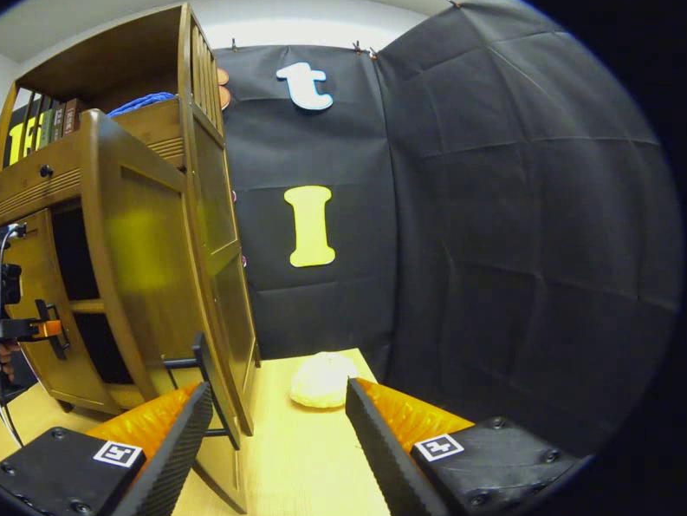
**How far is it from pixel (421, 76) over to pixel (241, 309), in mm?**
Somewhere around 1110 mm.

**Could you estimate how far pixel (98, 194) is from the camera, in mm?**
100 mm.

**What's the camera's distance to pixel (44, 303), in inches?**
Roughly 10.7 in from the viewpoint.

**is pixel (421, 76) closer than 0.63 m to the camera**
nope

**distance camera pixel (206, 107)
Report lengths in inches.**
Looks like 18.8 in.

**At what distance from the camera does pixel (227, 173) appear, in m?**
About 0.689 m from the camera.

